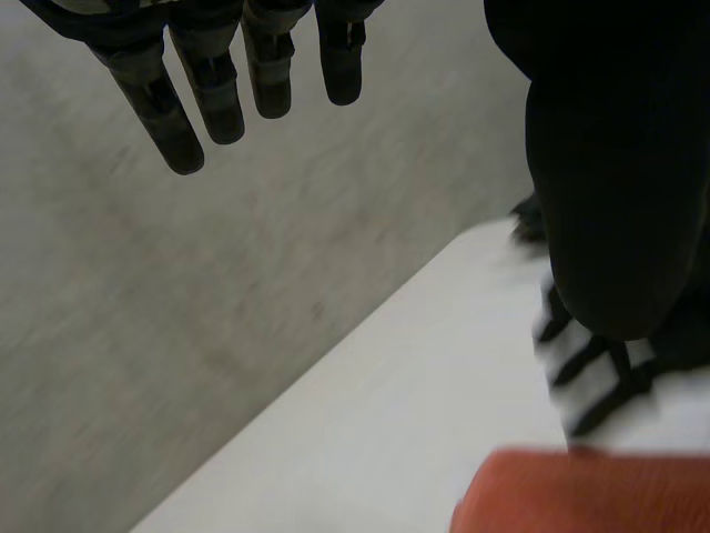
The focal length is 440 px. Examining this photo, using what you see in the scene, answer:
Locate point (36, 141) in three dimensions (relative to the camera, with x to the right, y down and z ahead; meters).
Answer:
(-0.399, -0.160, 0.537)

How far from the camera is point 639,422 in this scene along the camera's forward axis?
326mm

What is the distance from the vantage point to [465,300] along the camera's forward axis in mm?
659

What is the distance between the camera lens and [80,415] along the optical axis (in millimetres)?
533

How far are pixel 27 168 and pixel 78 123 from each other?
8.7cm

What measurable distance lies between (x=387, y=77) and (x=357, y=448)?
76.0 cm

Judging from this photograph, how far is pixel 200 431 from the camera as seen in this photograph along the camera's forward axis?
0.617 meters

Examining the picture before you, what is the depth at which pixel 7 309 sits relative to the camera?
1.650ft

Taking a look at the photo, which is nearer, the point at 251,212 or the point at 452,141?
the point at 251,212

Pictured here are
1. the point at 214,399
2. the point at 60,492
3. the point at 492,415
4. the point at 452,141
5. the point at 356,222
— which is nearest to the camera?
the point at 492,415

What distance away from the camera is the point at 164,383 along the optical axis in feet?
1.955

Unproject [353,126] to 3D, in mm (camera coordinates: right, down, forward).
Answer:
(-6, -282, 851)

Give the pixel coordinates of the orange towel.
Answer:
(588, 493)

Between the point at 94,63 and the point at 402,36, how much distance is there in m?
0.642

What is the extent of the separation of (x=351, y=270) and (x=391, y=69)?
0.458 meters

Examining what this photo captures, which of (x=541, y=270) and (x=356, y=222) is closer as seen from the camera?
(x=541, y=270)

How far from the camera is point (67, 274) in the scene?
0.542 m

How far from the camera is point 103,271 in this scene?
0.567 m
